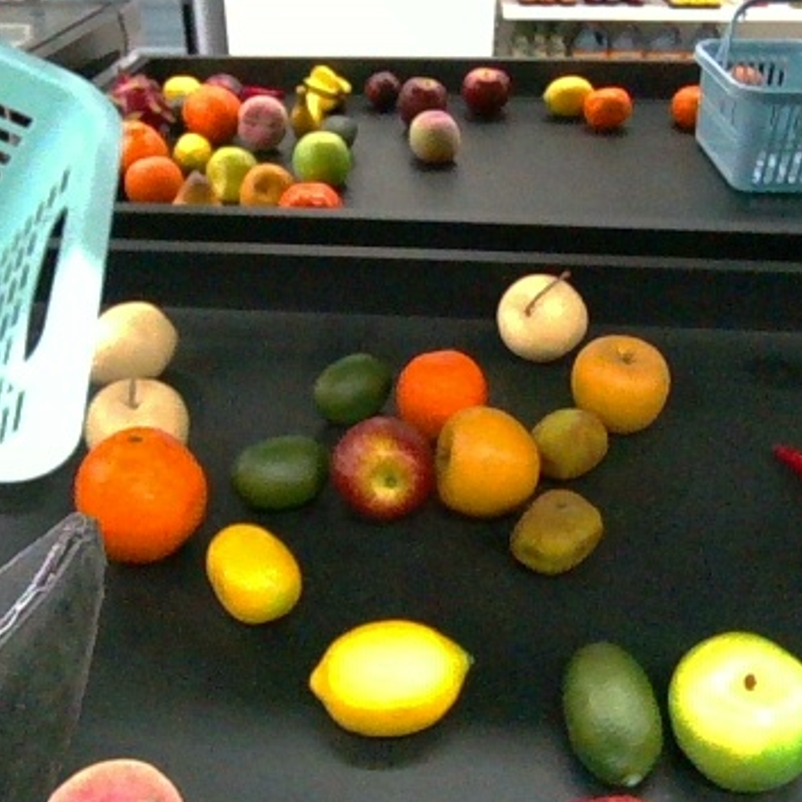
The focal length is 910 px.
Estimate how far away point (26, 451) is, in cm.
40.7
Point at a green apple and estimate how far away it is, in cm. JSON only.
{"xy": [746, 712], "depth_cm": 50.8}
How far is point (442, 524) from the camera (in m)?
0.725
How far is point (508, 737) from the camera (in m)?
0.557
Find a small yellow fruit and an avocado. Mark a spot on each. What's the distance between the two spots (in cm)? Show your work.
Small yellow fruit: at (257, 572), depth ≈ 61.7 cm
Avocado: at (610, 712), depth ≈ 52.5 cm
Gap across the image ≈ 22.8 cm
Depth gap = 61.7 - 52.5 = 9.2 cm
Straight-line distance = √(gap across the image² + depth gap²) = √(22.8² + 9.2²) = 24.6 cm
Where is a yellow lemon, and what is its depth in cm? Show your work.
Pixel: (390, 680)
Opposite edges: (334, 642), (445, 716)
Apparent span = √((445 - 334)² + (716 - 642)²) = 133 px
Real span ≈ 8.0 cm
Depth = focal length · real span / apparent span = 910 · 8.0 / 133 = 54.7 cm
